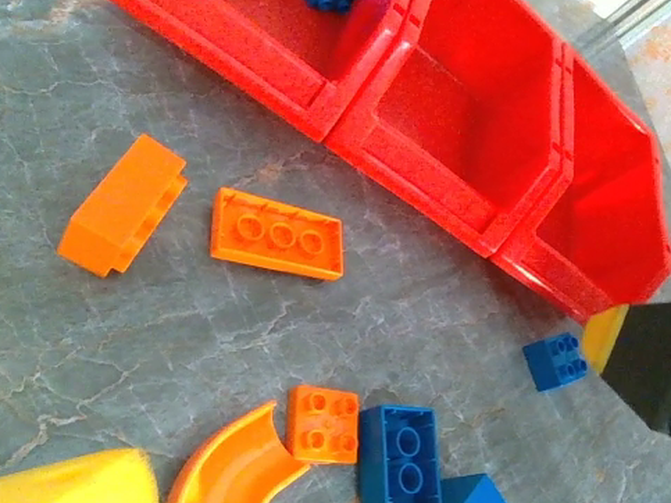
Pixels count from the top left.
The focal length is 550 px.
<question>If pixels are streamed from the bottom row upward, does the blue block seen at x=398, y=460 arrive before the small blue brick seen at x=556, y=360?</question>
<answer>Yes.</answer>
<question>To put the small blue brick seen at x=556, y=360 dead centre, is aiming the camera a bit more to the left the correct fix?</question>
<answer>No.</answer>
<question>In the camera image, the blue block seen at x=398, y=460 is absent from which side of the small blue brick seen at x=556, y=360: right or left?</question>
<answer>Right.</answer>
